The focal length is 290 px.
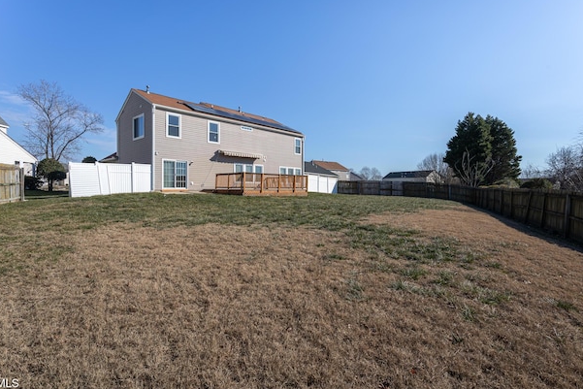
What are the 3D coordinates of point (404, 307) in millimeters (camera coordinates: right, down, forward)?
(1236, 1236, 3125)

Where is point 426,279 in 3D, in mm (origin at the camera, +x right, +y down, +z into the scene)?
(1826, 1157, 3848)

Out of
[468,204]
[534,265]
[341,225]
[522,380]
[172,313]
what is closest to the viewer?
[522,380]

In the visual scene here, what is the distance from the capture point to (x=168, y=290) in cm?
354

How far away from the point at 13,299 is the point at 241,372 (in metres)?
2.95

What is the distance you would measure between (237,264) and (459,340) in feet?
10.0

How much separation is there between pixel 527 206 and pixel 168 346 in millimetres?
12416

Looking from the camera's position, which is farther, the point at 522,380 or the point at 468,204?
the point at 468,204

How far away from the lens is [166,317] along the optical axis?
294 centimetres

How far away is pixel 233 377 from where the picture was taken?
7.01ft

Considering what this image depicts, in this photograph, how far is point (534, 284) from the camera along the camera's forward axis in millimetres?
3758

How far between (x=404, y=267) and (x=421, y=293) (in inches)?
36.5

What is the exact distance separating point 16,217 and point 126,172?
6.60 metres

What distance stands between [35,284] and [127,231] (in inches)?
115

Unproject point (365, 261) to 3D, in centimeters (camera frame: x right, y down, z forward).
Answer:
(119, 108, 461)

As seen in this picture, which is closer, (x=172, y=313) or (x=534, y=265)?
(x=172, y=313)

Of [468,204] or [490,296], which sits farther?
[468,204]

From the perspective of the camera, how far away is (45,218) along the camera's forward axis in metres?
7.47

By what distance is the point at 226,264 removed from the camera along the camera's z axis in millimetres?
4480

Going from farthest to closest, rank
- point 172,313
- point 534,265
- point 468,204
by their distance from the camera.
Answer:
point 468,204 → point 534,265 → point 172,313

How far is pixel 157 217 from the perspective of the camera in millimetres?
8157

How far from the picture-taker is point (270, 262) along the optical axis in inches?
180

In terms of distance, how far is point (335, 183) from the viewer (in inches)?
1150
